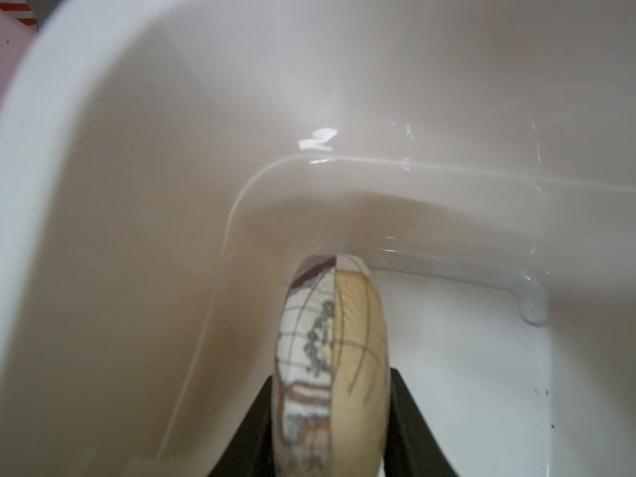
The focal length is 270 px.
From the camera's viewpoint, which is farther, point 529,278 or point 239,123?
point 529,278

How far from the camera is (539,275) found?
0.603 feet

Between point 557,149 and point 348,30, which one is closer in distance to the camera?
point 348,30

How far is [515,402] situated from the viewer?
0.179 metres

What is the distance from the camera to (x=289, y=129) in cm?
6.9

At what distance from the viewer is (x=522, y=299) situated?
0.191 metres

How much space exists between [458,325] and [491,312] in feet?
0.082

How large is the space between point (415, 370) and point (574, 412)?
0.097 m

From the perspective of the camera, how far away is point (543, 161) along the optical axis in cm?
7.1

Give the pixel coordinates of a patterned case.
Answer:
(329, 326)

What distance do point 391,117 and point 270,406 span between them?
0.081 metres

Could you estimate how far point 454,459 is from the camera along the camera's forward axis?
0.178m

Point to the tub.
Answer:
(106, 207)

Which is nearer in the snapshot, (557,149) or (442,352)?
(557,149)

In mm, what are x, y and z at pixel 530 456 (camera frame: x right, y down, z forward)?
(139, 133, 174)

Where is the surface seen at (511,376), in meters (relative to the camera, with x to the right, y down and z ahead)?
(0.133, 0.088, 0.182)

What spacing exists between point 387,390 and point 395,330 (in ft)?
0.432

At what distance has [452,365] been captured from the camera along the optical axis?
186 mm

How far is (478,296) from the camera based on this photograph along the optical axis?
0.190 meters
